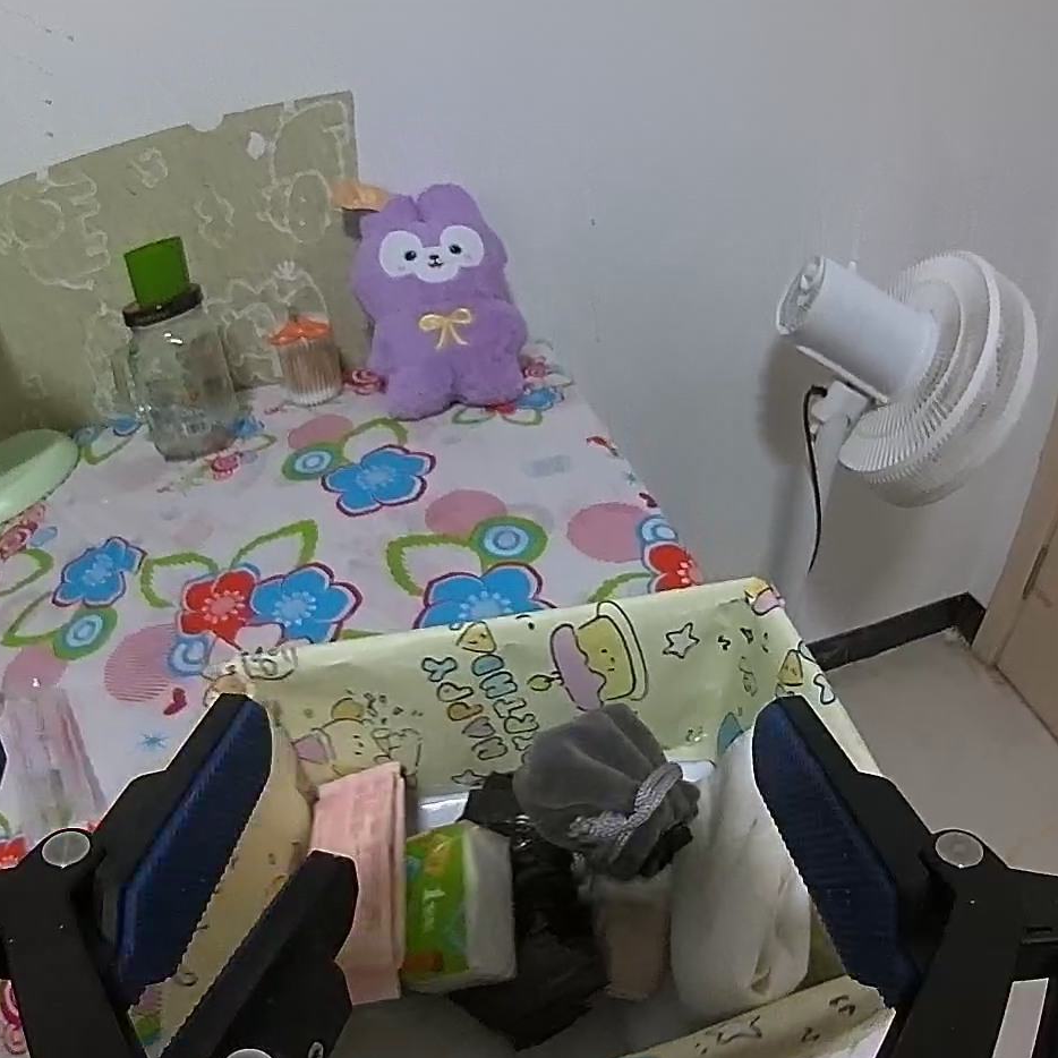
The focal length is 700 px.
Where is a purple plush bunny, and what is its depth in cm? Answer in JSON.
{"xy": [449, 335], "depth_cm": 56.0}
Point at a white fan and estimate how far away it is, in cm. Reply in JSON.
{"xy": [933, 361], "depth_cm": 58.8}
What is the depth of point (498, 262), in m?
0.595
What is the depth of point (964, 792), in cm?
94.9
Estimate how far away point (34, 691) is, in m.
0.341
